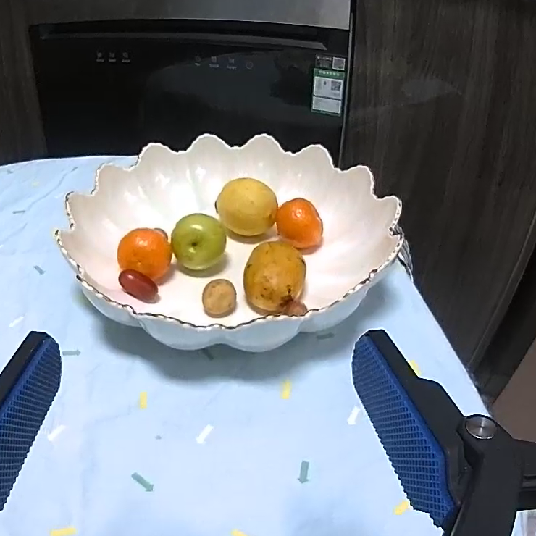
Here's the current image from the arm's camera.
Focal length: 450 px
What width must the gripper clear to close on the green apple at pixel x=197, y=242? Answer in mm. 46 mm wide.
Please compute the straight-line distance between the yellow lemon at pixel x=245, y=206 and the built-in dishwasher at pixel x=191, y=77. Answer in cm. 34.8 cm or so.
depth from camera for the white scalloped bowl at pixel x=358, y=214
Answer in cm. Depth: 39.1 cm.
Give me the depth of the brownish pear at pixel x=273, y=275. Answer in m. It's roughly 0.327 m from the lens.
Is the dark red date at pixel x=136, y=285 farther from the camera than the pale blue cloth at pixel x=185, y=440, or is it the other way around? My answer is the dark red date.
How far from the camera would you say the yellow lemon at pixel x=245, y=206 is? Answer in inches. It's roughly 15.6 in from the lens.
